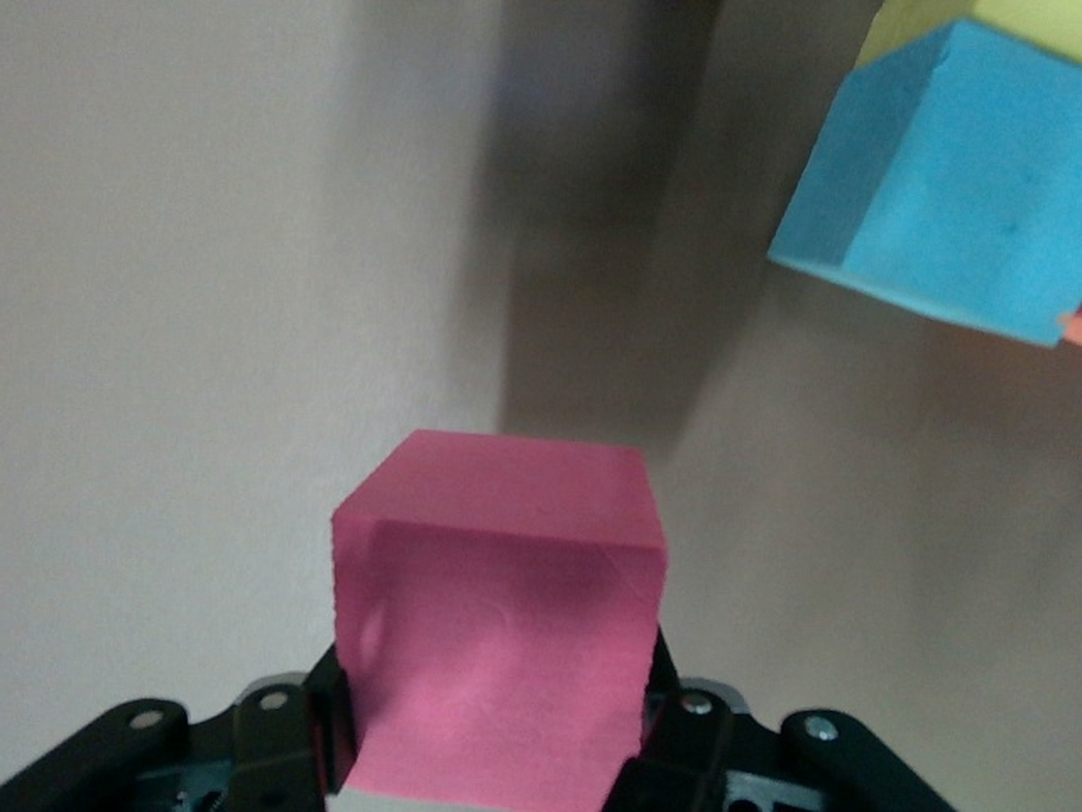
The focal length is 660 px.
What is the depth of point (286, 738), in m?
0.101
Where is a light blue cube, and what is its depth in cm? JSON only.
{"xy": [937, 203], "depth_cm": 15.4}
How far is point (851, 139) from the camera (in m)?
0.179
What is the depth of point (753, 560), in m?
0.248
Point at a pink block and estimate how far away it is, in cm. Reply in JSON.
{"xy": [501, 559], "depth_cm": 11.4}
